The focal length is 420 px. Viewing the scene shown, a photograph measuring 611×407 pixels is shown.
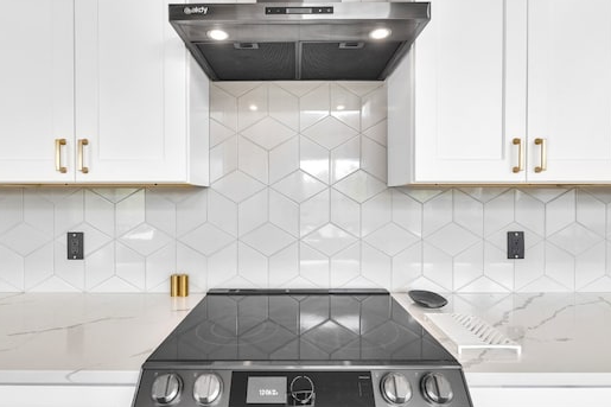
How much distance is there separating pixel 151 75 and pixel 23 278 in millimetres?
1002

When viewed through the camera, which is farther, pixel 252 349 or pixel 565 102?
pixel 565 102

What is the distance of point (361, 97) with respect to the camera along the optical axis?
1675mm

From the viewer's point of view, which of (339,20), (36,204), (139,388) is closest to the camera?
(139,388)

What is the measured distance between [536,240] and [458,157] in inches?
24.8

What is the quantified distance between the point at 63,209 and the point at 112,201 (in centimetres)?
20

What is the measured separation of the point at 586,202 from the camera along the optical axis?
1.69 metres

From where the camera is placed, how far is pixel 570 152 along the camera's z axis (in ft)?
4.46

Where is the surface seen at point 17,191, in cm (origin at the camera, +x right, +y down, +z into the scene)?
(-115, -5, 163)

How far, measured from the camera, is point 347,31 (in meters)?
1.23

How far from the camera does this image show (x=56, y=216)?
163cm

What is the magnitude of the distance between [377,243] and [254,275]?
51 centimetres

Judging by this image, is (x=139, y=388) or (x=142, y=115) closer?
(x=139, y=388)

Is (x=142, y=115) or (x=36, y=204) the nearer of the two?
(x=142, y=115)

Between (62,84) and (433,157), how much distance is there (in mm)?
1193

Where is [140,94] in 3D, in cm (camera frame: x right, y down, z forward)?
(-52, -34, 130)

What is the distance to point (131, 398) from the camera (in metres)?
0.92

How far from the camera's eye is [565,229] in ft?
5.55

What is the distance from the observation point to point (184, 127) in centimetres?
131

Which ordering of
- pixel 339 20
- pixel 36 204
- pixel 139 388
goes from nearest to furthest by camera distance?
pixel 139 388
pixel 339 20
pixel 36 204

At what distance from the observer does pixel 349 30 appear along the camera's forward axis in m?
1.23

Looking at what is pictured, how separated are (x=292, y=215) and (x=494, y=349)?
88 cm

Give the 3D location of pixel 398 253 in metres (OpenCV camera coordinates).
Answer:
(0.37, 0.20, 1.68)
